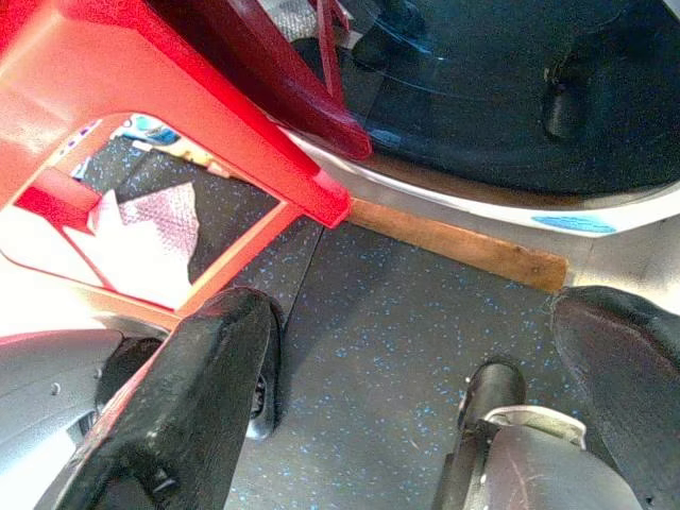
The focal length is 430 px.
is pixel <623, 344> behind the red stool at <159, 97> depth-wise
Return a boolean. False
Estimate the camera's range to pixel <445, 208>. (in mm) Roughly 722 mm
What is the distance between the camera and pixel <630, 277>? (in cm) Roughly 69.6 cm
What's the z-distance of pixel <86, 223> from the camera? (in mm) Roughly 785 mm
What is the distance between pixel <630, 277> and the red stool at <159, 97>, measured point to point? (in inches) Roughly 28.8 in
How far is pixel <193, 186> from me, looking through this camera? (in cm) Roughly 74.3 cm
